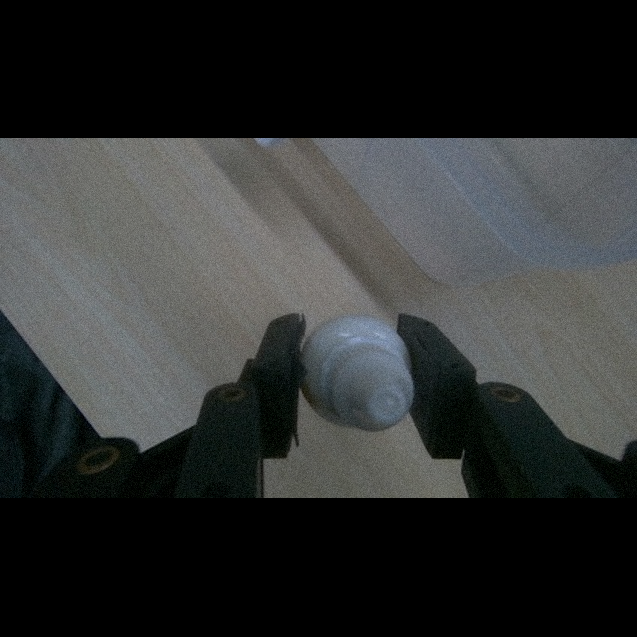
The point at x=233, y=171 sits eight inches from the camera.
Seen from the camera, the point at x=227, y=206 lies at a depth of eight inches.
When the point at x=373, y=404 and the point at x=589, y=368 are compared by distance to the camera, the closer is the point at x=373, y=404.
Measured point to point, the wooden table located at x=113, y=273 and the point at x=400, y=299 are seven inches apart.
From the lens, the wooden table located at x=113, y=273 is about eight inches away.
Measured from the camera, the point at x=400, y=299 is eight inches away.
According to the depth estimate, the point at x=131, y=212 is eight inches from the camera.
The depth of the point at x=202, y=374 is eight inches.
